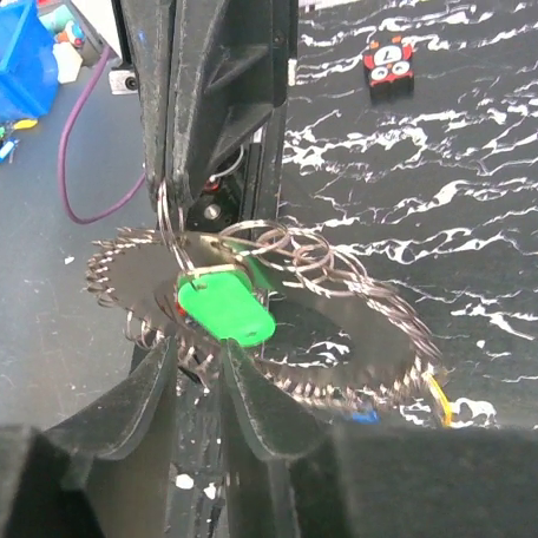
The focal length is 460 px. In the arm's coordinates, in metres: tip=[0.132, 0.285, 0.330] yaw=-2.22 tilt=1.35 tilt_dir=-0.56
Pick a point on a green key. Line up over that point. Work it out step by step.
Green key: pixel (216, 295)
Going straight down, the gripper lands at: (328, 458)
Error right in the picture ~ 0.009 m, after correcting for the viewing angle (in raw pixels, the point is left of the landing spot)
Error up in the picture ~ 0.015 m
Picture right, in the arm's axes = (cos(yaw), sin(yaw)) = (cos(-2.22), sin(-2.22)) = (-0.605, -0.797)
Picture up, in the arm's axes = (-sin(yaw), cos(yaw)) = (0.797, -0.605)
Move = error right * picture right + error up * picture up = 0.009 * (-0.605, -0.797) + 0.015 * (0.797, -0.605) = (0.007, -0.016) m
Target = tip + move = (0.132, 0.285) + (0.007, -0.016) = (0.139, 0.269) m
Length of the move = sqrt(0.007**2 + (-0.016)**2) = 0.017 m
Lined up to begin with (within 0.02 m)? 0.017 < 0.02, so yes
